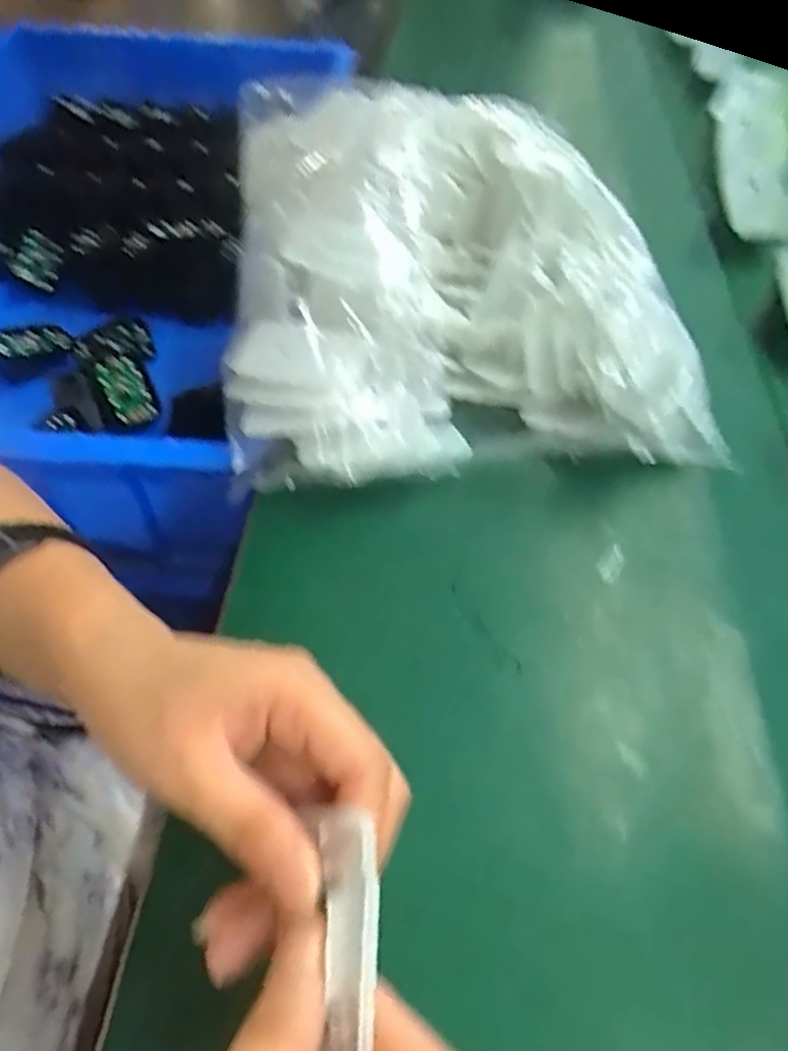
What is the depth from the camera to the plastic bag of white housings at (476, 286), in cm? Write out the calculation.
Opposite edges: (223, 368), (704, 368)
Actual size across the view ≈ 31.0 cm
Apparent size = 704 - 223 = 481 px
Focal length ≈ 680 px
Distance from the camera = focal length · actual size / apparent size = 680 · 31.0 / 481 = 43.8 cm
